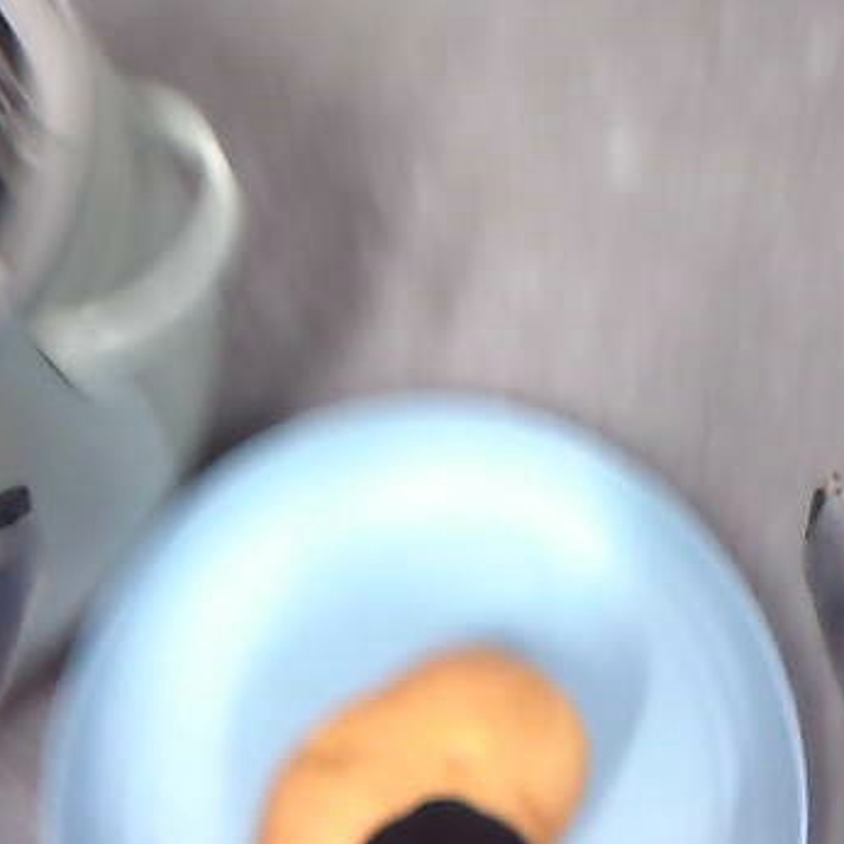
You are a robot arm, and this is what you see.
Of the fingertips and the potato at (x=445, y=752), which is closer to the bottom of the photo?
the potato at (x=445, y=752)
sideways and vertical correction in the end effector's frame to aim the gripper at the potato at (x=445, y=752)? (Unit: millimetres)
4 millimetres to the right / 116 millimetres down
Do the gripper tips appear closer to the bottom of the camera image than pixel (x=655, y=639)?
no
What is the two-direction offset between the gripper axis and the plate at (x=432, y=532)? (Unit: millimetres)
2 millimetres to the right / 115 millimetres down
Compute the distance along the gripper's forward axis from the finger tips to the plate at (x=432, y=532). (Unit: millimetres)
174 millimetres
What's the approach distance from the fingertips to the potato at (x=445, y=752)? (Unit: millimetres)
85 millimetres
